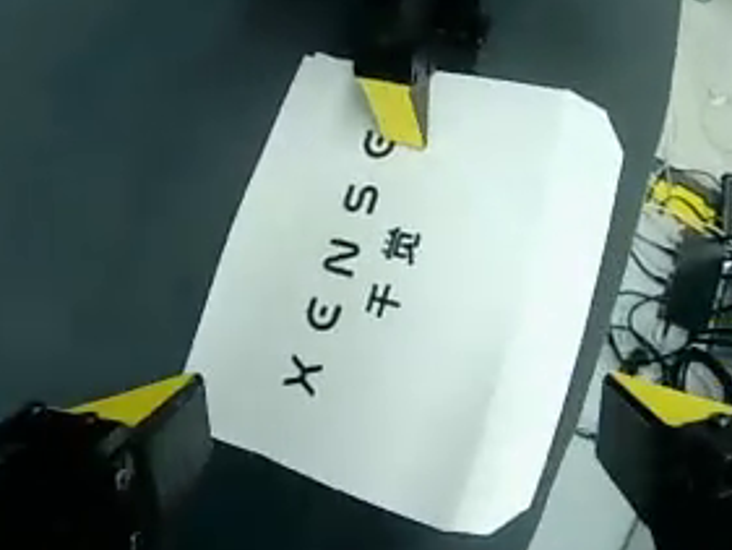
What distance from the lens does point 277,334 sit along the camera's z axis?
0.784 ft

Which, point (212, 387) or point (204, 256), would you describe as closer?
point (212, 387)

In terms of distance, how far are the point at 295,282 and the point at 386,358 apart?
2.11 inches

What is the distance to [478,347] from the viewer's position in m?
0.210

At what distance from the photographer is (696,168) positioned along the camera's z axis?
1143 mm

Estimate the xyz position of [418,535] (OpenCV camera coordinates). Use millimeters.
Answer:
(28, 155, 298)

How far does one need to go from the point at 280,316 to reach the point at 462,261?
0.271 feet

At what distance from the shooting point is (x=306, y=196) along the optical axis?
0.819 feet

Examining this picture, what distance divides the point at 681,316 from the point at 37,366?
111.1 centimetres

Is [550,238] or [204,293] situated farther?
[204,293]

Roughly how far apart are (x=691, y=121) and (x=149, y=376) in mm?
1337

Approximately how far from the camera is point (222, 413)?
240 millimetres

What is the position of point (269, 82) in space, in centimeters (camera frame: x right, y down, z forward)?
(-5.9, -11.4, 31.1)

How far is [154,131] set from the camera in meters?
0.303

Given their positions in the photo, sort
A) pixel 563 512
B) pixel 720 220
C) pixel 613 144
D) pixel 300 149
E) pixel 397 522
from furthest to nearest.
1. pixel 720 220
2. pixel 563 512
3. pixel 397 522
4. pixel 300 149
5. pixel 613 144

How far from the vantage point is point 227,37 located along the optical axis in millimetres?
311

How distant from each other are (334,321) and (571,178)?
117 millimetres

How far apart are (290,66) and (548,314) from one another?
210 millimetres

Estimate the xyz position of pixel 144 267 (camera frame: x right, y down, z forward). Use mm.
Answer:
(-126, -2, 297)

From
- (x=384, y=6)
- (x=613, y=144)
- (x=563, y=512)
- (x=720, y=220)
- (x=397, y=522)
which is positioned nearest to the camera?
(x=384, y=6)

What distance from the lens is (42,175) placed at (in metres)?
0.295

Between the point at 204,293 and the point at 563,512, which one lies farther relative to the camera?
the point at 563,512

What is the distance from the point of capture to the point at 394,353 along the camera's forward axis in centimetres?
22.0
